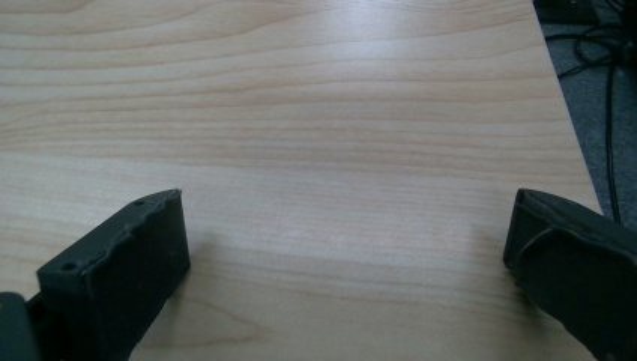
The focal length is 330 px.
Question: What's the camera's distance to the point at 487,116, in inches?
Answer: 4.7 inches

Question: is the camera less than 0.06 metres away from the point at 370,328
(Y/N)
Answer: N

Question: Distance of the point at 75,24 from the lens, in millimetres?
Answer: 142 millimetres

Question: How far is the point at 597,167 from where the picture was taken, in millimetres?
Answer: 839 millimetres

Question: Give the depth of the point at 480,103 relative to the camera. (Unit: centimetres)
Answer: 12.1 centimetres

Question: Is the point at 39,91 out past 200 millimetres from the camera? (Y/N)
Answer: N

